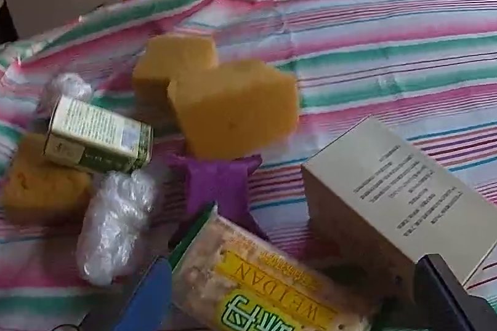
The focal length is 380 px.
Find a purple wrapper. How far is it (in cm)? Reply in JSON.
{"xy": [217, 183], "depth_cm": 20.0}
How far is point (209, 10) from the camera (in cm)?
35.5
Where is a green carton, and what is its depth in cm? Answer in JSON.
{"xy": [96, 136], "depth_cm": 21.5}
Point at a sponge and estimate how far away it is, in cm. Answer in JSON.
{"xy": [44, 189], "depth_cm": 21.6}
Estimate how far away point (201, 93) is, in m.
0.221
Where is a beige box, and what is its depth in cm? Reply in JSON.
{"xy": [398, 198], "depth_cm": 16.6}
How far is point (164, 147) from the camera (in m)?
0.270
